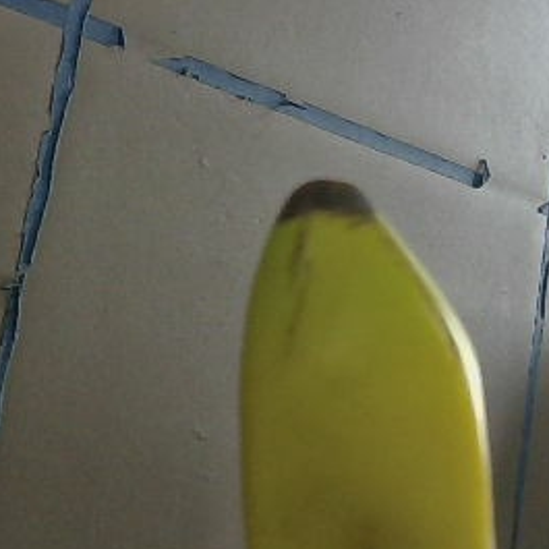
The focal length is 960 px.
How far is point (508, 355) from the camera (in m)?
0.629
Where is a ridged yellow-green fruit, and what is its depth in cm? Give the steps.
Pixel: (363, 411)
Endpoints: (242, 429), (482, 416)
Size in pixels = √((482 − 242)² + (429 − 416)²) = 240 px
True size ≈ 3.1 cm
Distance = focal length × true size / size in pixels = 960 × 3.1 / 240 = 12.4 cm
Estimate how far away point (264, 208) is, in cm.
47.4
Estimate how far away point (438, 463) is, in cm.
12.0
